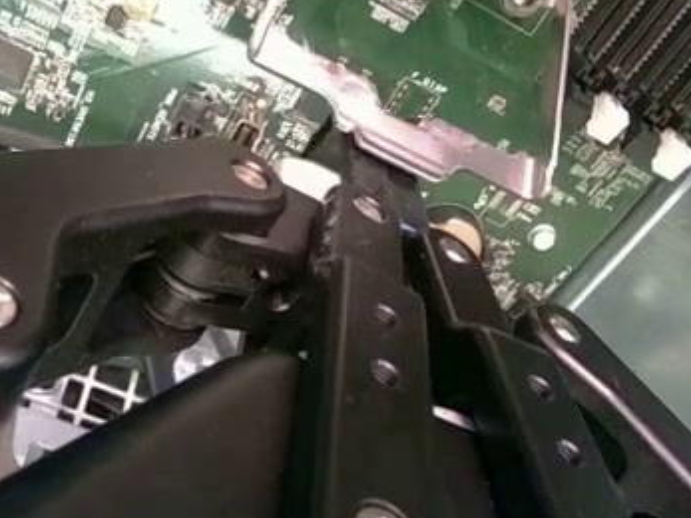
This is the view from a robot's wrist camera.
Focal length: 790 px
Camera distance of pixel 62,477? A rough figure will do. Approximately 6 cm
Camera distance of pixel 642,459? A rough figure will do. Approximately 11 cm
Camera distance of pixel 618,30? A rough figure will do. Approximately 19 cm
